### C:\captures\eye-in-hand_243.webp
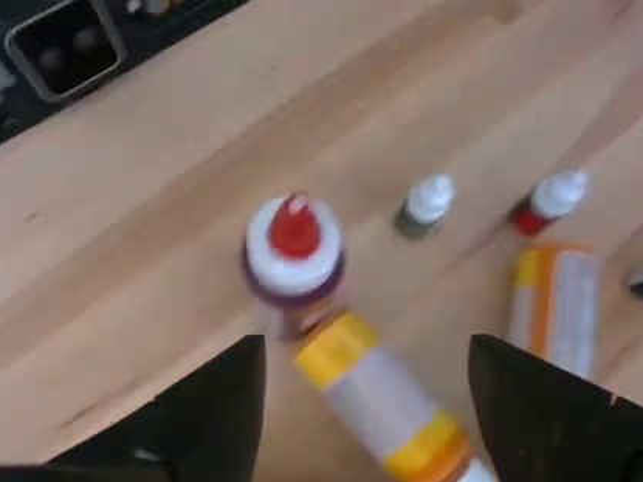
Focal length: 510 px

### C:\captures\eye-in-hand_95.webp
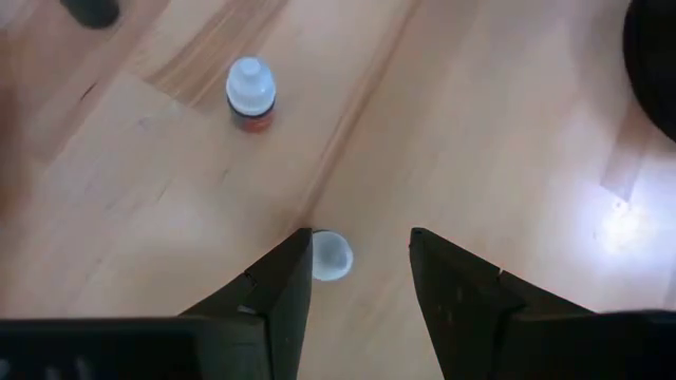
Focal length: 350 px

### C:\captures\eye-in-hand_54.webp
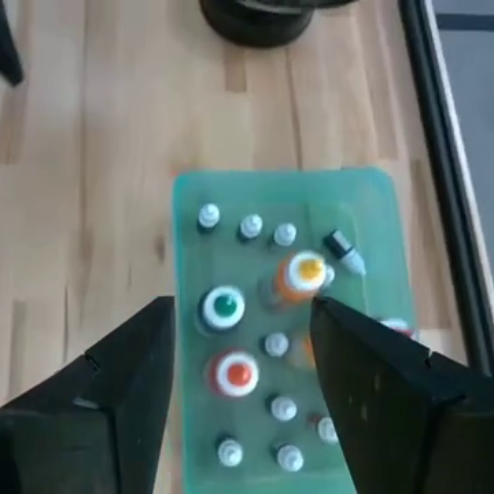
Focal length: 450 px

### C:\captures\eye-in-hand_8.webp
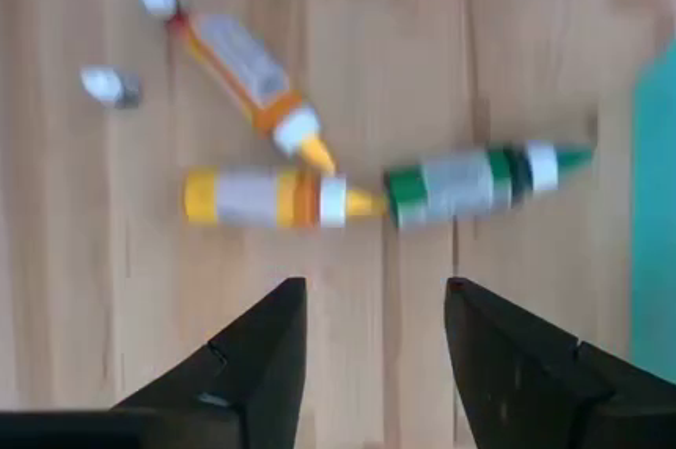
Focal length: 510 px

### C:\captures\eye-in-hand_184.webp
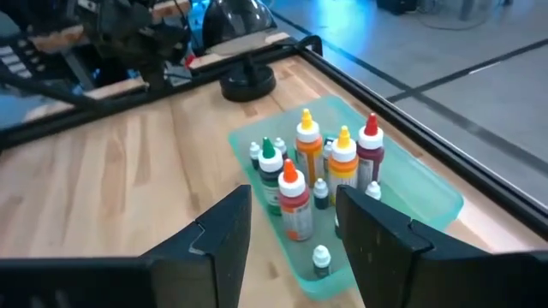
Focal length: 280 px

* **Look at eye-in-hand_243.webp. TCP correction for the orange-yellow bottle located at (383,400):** right by 0.3 inches; down by 2.3 inches
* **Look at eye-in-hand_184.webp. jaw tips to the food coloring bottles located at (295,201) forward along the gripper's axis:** 6.3 inches
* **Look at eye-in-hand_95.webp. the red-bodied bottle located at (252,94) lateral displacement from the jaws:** left by 1.6 inches
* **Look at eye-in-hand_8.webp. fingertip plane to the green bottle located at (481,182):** 6.8 inches
